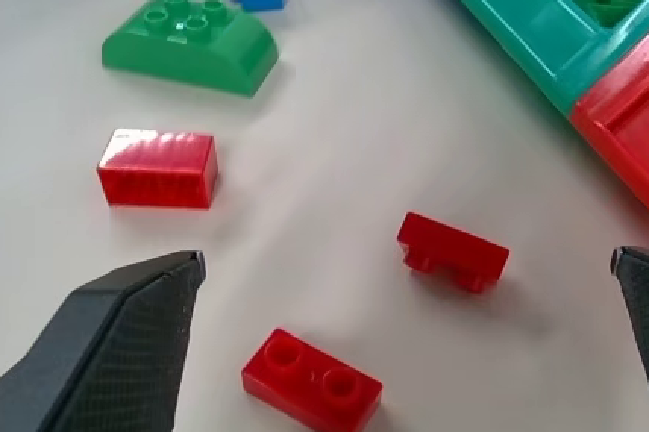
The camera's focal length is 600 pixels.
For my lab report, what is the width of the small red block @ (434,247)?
13 mm
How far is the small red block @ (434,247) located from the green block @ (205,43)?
119 mm
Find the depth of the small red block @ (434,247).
170 mm
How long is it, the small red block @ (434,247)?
30 mm
